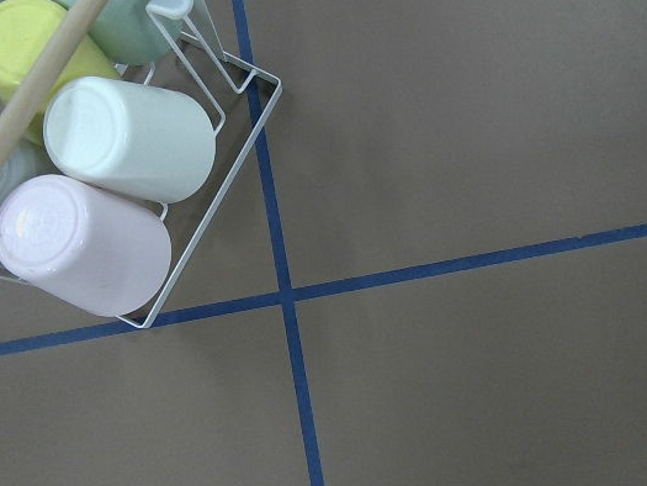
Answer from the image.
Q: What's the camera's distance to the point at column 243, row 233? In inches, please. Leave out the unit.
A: 18.0
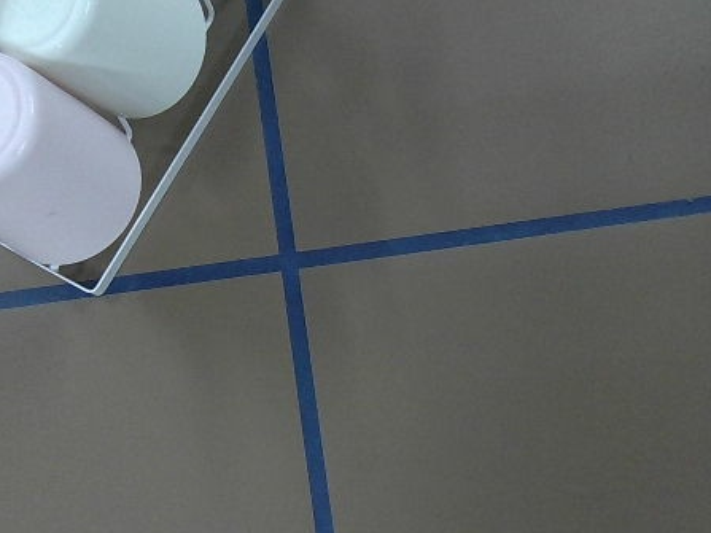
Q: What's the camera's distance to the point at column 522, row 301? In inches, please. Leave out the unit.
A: 16.8
